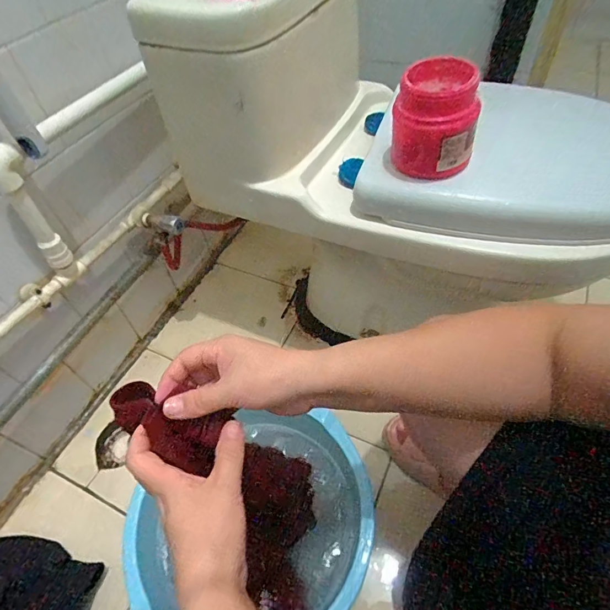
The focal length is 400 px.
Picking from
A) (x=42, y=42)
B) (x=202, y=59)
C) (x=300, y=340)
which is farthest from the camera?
(x=300, y=340)

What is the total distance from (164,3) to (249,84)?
0.413 ft

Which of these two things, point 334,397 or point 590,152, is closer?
point 334,397

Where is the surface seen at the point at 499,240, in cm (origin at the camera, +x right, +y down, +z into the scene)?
(24.3, -8.1, 50.1)

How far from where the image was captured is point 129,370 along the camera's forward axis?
0.929 m

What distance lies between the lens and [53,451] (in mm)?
801

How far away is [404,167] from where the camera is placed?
513 mm

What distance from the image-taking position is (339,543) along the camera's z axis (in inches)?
23.71

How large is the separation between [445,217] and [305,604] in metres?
0.559

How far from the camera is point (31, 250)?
647 millimetres

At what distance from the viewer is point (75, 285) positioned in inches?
29.17

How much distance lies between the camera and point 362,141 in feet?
2.211

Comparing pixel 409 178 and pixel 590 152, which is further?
pixel 590 152

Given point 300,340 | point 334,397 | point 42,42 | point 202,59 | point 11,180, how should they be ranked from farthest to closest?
point 300,340
point 42,42
point 11,180
point 202,59
point 334,397

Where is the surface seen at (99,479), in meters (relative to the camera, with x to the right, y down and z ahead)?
(-0.391, 0.333, 0.765)

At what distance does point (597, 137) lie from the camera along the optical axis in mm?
632

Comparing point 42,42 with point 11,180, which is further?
point 42,42

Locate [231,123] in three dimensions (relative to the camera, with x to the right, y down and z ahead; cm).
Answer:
(-10.0, -24.8, 54.7)

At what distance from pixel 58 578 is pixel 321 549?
0.417 meters

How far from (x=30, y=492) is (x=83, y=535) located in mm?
154

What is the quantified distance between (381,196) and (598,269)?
28.7 cm

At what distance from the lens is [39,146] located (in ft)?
1.750

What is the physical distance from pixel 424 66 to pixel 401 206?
16.3 cm
